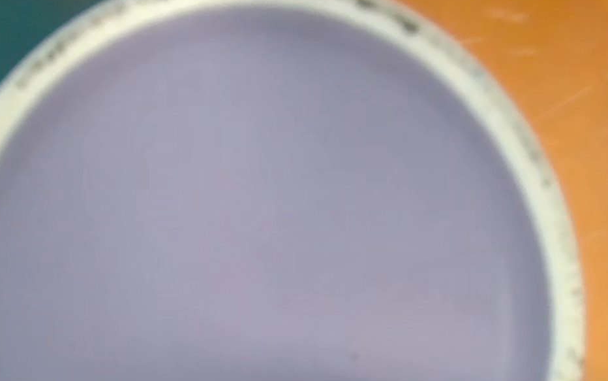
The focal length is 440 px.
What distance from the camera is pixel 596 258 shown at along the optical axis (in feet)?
0.669

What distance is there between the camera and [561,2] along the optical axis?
0.715 feet

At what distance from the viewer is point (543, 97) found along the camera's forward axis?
21.1 cm

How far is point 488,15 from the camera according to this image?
0.212 m

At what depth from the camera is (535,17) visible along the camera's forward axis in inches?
8.47

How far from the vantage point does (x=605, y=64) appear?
0.713 ft

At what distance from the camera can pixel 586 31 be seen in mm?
218
